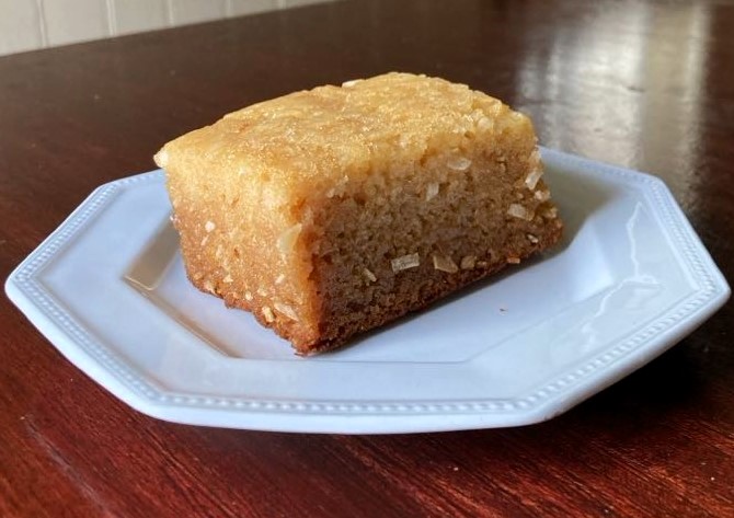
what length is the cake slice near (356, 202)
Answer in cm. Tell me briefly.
At its longest, the cake slice near (356, 202) measures roughly 8.3 cm.

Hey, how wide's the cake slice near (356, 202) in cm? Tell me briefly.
The breadth of the cake slice near (356, 202) is about 5.5 cm.

